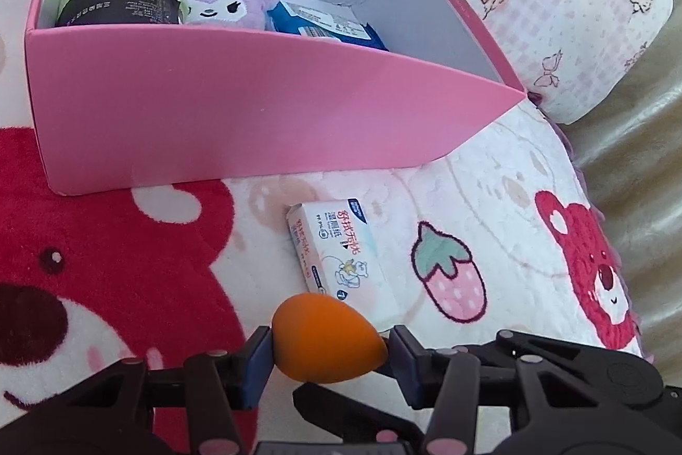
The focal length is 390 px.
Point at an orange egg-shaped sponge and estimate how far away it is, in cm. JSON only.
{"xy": [322, 341], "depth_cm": 14.0}
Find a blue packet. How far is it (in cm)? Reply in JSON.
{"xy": [293, 17], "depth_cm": 26.3}
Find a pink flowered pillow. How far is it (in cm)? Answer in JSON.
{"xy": [574, 0], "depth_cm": 37.7}
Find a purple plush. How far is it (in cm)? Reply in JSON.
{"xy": [232, 5], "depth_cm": 21.6}
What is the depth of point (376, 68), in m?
0.162
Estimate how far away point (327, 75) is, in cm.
15.6
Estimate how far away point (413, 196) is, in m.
0.293
